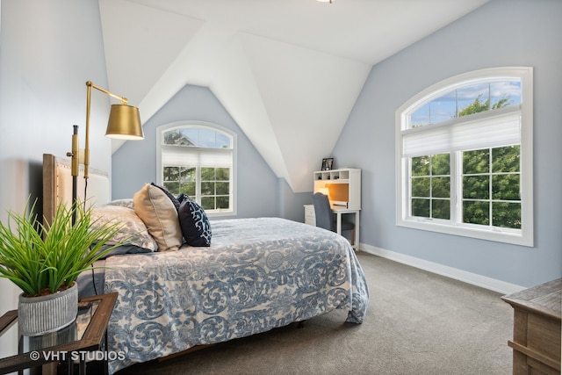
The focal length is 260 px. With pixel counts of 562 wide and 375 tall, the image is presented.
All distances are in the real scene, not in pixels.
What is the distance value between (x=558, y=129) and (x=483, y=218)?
44.5 inches

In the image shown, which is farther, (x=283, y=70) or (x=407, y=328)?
(x=283, y=70)

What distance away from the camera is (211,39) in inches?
130

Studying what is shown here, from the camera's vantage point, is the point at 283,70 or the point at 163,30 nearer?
the point at 163,30

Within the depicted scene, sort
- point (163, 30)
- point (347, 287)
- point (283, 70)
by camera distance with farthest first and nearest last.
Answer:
point (283, 70) > point (163, 30) > point (347, 287)

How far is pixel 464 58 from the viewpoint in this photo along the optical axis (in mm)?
3018

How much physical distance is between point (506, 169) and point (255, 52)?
3207 millimetres

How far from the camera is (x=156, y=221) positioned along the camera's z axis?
1725 mm

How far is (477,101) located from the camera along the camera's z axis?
3037 mm

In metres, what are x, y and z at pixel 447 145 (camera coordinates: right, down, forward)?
(2.06, -0.52, 3.28)

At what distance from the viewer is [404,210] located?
12.4ft

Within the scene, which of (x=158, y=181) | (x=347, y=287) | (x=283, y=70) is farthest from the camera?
(x=158, y=181)

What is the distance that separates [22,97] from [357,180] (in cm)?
408

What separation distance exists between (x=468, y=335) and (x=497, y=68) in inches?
102

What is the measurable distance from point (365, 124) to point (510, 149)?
1999mm

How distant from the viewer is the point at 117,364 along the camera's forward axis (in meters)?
1.42

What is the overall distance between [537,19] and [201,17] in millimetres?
3309

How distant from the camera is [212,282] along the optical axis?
1619 millimetres

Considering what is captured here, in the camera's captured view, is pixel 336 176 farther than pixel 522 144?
Yes

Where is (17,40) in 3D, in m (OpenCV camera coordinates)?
(-1.10, -0.61, 1.10)

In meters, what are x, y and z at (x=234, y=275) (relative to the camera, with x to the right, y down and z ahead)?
(-0.30, 0.56, 1.68)

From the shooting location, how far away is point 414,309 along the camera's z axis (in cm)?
234

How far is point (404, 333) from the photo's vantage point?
1965 mm
